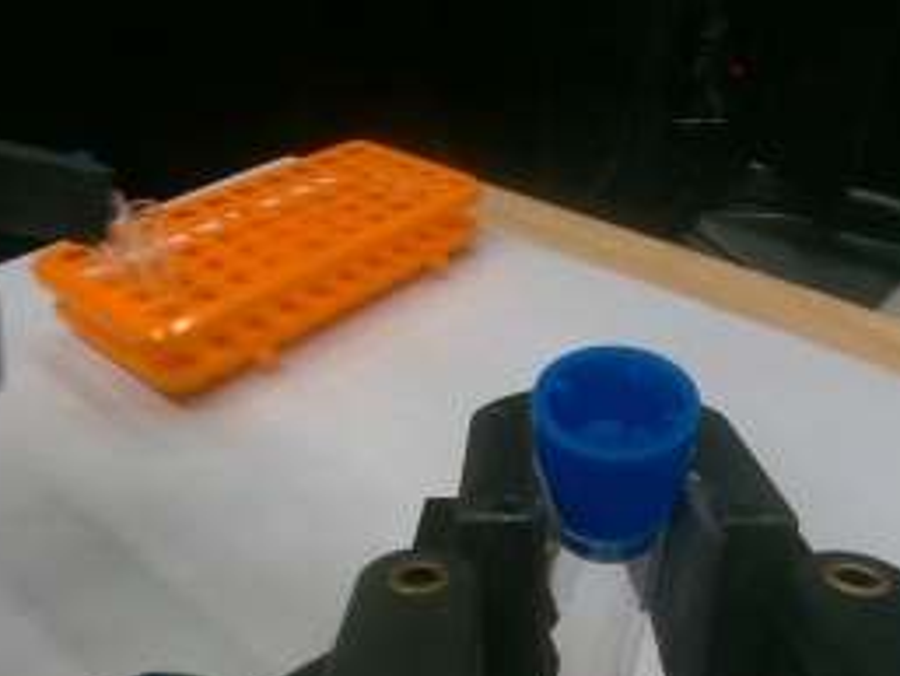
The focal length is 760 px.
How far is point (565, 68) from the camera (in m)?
1.506
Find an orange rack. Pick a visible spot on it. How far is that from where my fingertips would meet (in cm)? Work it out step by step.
Where the fingertips would meet: at (577, 463), depth ~ 11.2 cm
Orange rack: at (299, 239), depth ~ 42.8 cm
Forward = object depth - fingertip depth = 42.8 - 11.2 = 31.6 cm
Right of the fingertips ~ -13.1 cm
Down from the fingertips ~ -10.7 cm
Total distance = sqrt(forward**2 + right**2 + down**2) = sqrt(31.6**2 + (-13.1)**2 + (-10.7)**2) = 35.8 cm
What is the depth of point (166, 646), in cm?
28.0
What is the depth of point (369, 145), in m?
0.538
